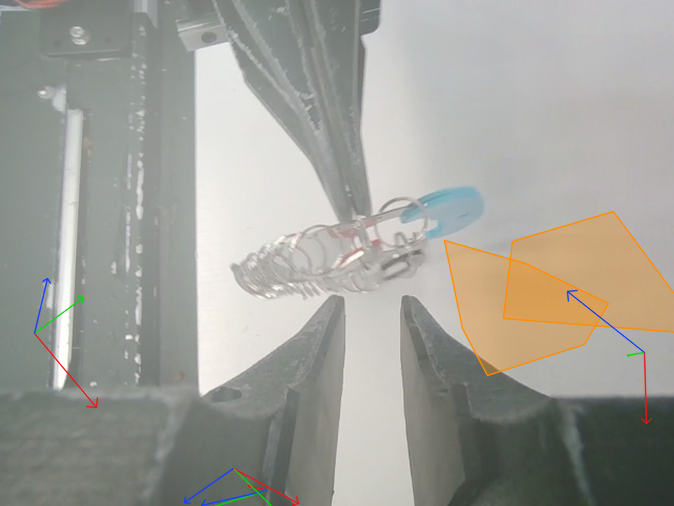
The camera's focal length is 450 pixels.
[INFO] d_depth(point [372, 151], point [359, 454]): 50 mm.
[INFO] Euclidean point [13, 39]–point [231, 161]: 213 mm.
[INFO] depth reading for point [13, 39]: 397 mm.
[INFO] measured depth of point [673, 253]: 338 mm.
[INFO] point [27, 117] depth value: 381 mm.
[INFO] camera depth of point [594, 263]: 339 mm.
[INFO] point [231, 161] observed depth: 369 mm.
